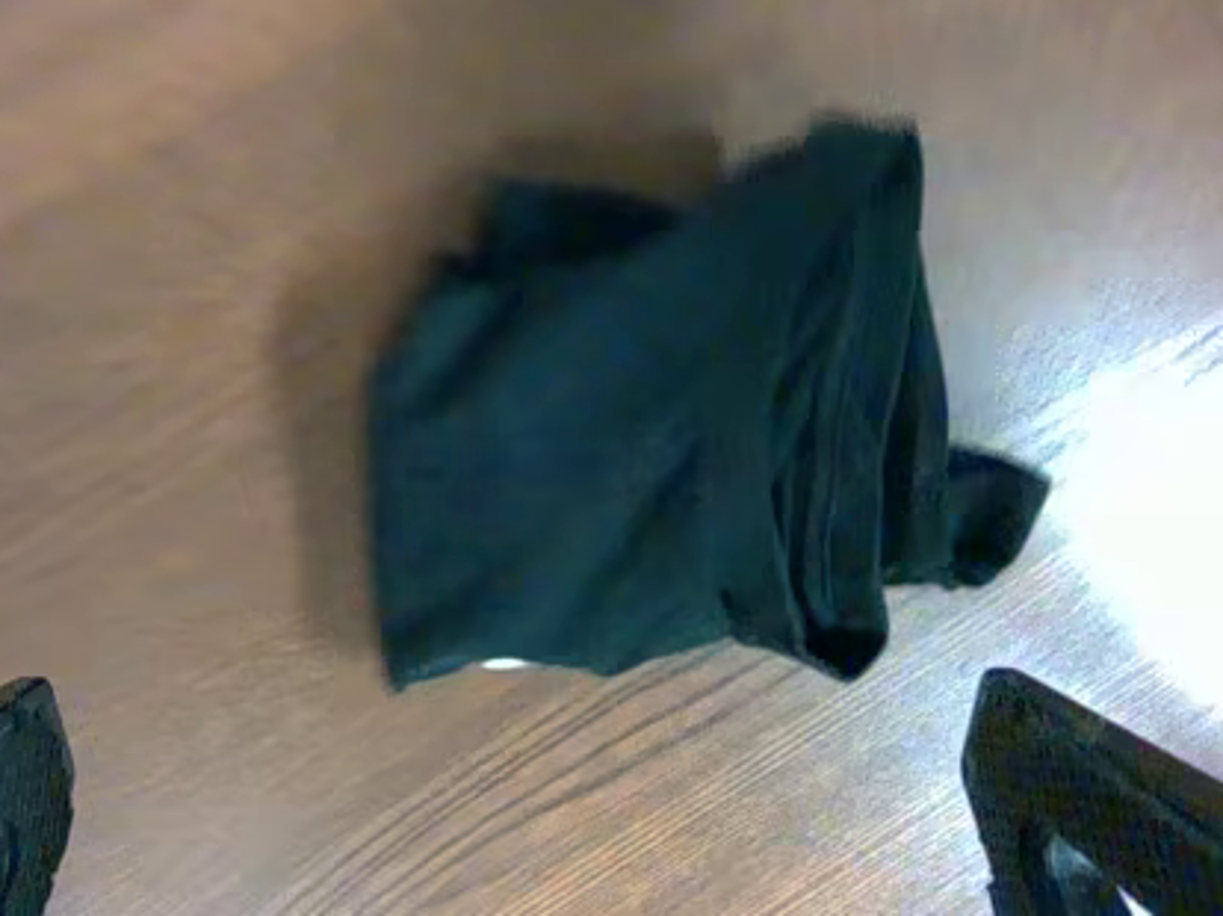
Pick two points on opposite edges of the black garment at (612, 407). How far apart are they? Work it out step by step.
True size ≈ 19.6 cm
Opposite edges: (371, 415), (944, 396)
Size in pixels = √((944 - 371)² + (415 - 396)²) = 573 px
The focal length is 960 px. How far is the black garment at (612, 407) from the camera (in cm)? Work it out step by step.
Distance from the camera = focal length · true size / size in pixels = 960 · 19.6 / 573 = 32.8 cm
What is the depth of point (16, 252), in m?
0.321
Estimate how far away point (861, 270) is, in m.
0.316
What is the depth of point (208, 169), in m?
0.329
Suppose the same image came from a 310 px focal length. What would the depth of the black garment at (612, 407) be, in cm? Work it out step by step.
Distance from the camera = focal length · true size / size in pixels = 310 · 19.6 / 573 = 10.6 cm
